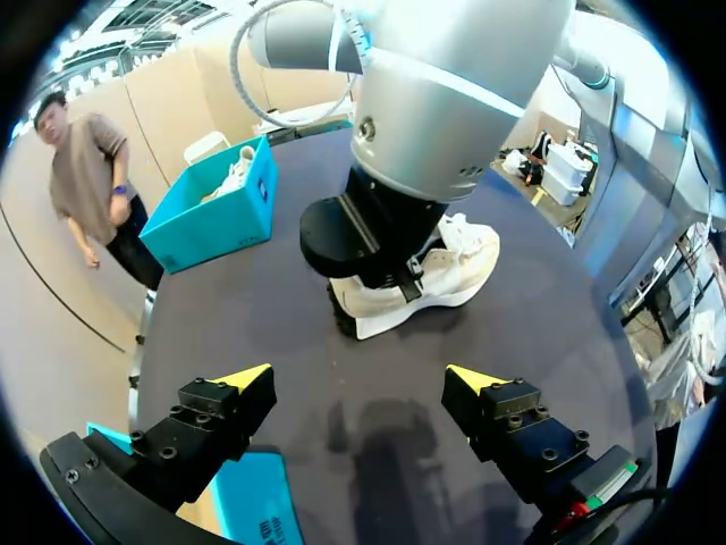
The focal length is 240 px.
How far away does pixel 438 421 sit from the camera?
0.248 metres

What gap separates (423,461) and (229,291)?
1.406 feet

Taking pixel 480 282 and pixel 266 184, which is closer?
pixel 480 282

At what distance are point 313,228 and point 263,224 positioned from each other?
32.6cm

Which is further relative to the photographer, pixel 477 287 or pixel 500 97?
pixel 477 287

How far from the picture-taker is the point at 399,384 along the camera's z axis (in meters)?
0.286

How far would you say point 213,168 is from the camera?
624 mm

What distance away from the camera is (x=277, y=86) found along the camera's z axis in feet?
5.334

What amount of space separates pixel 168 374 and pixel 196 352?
0.280ft

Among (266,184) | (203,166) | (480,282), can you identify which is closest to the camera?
(480,282)

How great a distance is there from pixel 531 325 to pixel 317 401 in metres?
0.338

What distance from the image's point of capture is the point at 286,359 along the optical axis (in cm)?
32.2

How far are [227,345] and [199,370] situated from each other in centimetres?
7.3

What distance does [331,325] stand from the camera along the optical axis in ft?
1.148

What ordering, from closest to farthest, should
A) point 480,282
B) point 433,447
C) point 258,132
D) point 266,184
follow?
point 433,447 < point 480,282 < point 266,184 < point 258,132

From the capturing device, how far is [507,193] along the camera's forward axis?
1.682ft

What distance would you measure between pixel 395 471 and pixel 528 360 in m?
0.237

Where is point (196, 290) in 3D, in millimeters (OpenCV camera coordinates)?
(-350, 25, 427)

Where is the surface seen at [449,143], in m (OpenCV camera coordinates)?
(0.045, -0.069, 0.103)

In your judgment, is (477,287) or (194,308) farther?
(194,308)

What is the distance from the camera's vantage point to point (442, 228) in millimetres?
289

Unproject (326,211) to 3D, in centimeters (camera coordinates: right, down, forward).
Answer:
(-2.9, -5.7, 19.8)

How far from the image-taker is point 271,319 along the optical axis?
36.7 centimetres
